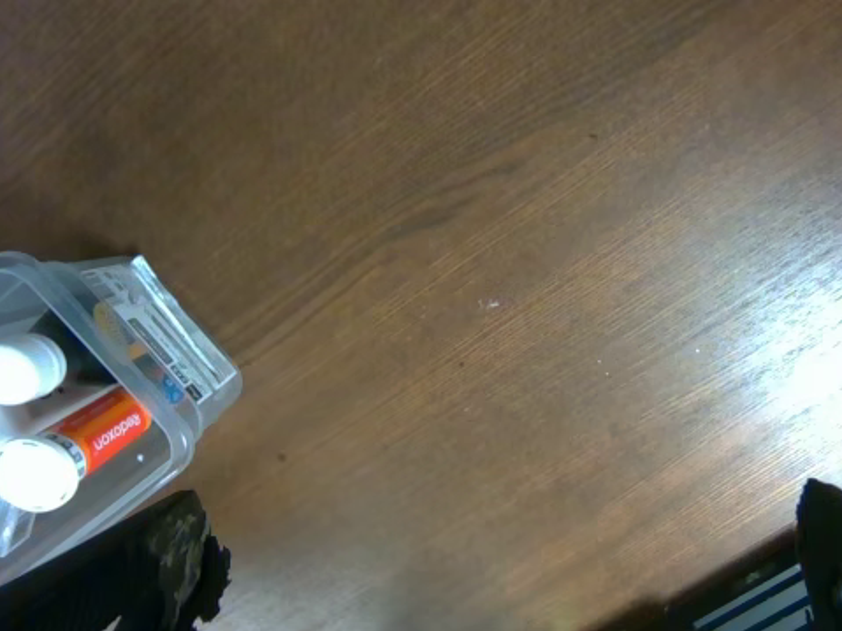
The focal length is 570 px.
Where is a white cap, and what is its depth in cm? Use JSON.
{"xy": [18, 368], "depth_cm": 25.2}
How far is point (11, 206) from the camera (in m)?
0.351
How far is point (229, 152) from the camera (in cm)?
34.1
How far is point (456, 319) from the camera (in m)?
0.363
